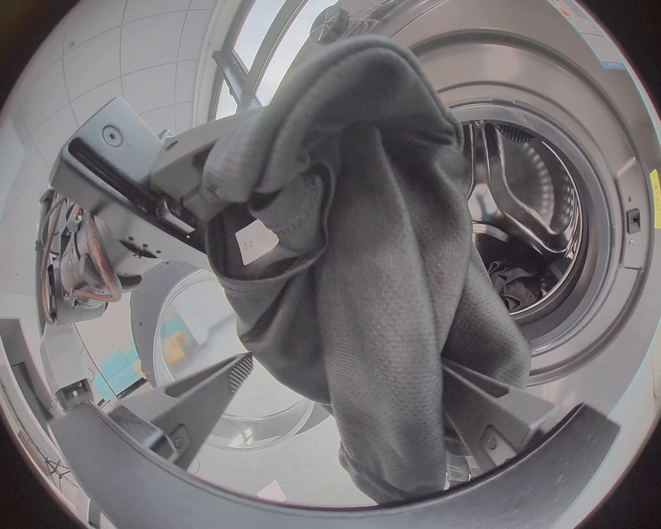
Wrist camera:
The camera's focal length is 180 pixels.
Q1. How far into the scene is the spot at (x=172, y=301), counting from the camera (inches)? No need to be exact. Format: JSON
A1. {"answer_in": 9}

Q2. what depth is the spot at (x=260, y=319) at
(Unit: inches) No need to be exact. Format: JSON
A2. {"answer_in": 3}

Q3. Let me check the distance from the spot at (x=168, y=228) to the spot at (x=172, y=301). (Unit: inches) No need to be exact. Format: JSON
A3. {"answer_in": 10}

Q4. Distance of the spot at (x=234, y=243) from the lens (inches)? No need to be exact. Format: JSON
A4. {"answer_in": 3}

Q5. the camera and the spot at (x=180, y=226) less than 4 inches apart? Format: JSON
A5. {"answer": true}

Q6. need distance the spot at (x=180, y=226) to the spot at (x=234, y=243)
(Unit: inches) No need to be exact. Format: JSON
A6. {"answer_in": 1}

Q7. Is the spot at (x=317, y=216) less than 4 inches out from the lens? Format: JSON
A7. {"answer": true}

